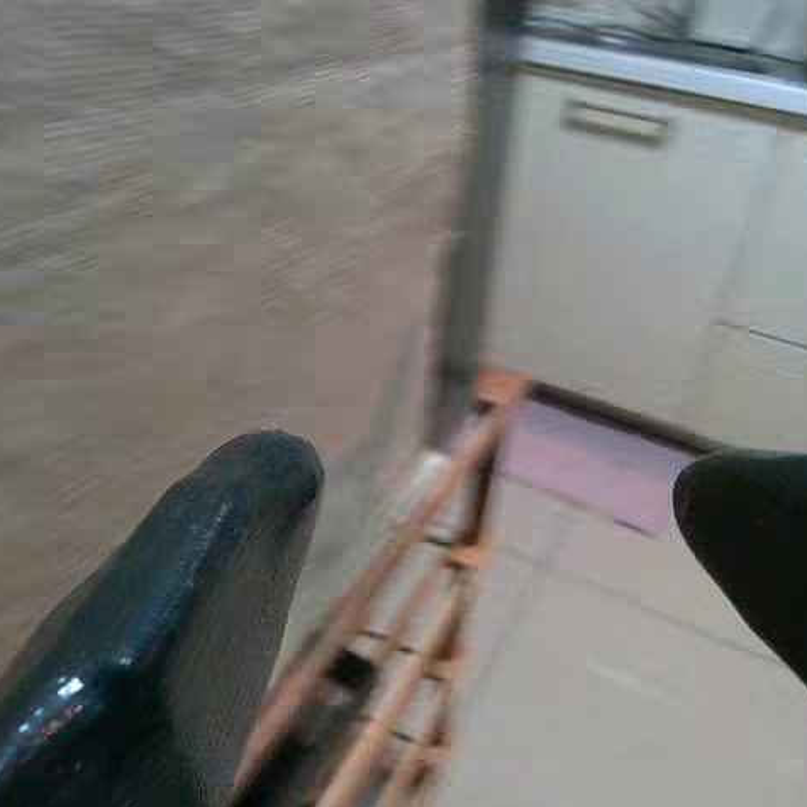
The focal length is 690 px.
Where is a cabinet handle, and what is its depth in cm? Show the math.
Position in the image: (641, 128)
Opposite edges: (563, 113), (670, 133)
Span in the image = √((670 − 563)² + (133 − 113)²) = 109 px
Physical span ≈ 18.5 cm
Depth = focal length × physical span ÷ span in the image = 690 × 18.5 ÷ 109 = 117.1 cm
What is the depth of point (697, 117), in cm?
111.1
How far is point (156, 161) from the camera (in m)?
0.14
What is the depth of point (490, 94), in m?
0.31
